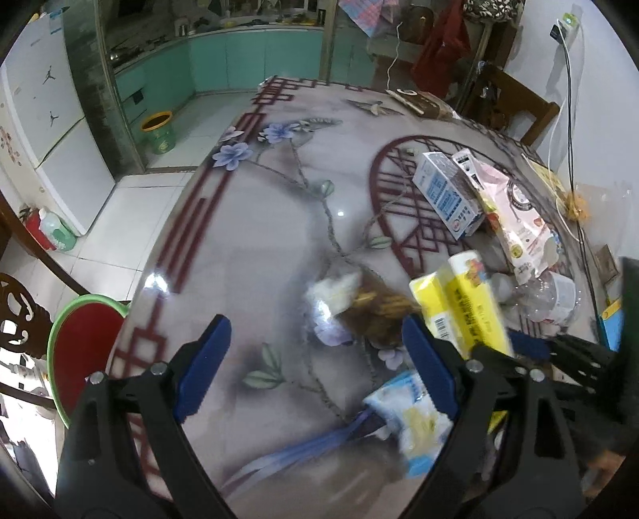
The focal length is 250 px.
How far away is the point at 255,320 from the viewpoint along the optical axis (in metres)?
0.203

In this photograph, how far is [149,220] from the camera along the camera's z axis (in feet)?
3.812

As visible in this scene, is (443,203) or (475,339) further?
(443,203)

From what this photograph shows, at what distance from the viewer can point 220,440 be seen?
0.141 metres

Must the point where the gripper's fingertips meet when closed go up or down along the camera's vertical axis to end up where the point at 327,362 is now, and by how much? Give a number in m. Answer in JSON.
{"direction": "down", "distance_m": 0.058}

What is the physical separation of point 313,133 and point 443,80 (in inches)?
35.77

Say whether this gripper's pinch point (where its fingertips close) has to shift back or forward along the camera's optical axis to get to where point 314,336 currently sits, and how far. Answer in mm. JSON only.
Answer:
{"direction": "forward", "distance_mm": 70}

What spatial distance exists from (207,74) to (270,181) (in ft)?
8.749

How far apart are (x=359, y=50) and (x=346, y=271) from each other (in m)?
1.099

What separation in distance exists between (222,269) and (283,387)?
12.4 centimetres

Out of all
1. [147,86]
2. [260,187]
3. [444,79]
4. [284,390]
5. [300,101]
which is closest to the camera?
[284,390]

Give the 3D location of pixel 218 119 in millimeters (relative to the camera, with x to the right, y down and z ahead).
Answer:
(-865, -1139, 1794)

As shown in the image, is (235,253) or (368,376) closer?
(368,376)

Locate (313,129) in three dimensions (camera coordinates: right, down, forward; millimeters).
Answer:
(-8, -205, 380)

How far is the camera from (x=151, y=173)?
1.379 metres

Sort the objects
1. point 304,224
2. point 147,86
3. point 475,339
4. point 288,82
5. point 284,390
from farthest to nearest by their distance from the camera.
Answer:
point 147,86 > point 288,82 > point 304,224 > point 284,390 > point 475,339

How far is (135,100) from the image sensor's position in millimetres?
1223

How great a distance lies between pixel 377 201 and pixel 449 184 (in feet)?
0.311

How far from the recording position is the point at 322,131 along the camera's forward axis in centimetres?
37.8

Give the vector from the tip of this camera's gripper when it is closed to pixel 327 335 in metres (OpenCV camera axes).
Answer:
(0.008, 0.038, 0.071)

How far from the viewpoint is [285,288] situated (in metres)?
0.222

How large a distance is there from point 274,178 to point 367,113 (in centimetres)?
28.7

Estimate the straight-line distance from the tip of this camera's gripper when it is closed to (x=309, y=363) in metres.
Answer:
0.081

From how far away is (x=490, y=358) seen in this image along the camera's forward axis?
0.429 ft

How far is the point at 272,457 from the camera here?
13.9 cm

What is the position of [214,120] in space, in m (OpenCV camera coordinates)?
(-0.900, -1.134, 1.787)

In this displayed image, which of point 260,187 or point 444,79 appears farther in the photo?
point 444,79
